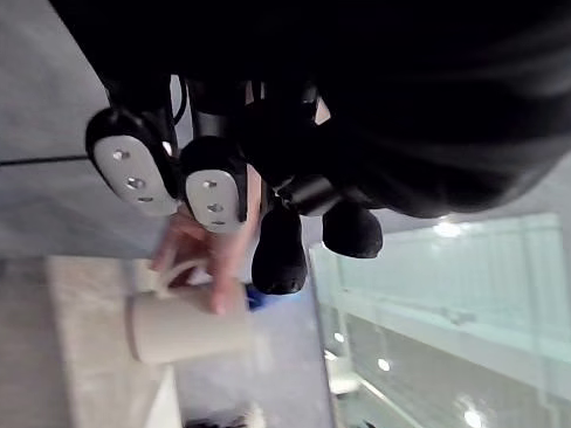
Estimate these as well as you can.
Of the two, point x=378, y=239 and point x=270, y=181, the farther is point x=378, y=239.
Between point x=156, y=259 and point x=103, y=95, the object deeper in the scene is point x=103, y=95.
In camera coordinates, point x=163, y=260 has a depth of 34 cm.
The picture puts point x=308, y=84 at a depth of 9 cm.
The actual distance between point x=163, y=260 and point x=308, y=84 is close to 28 cm.
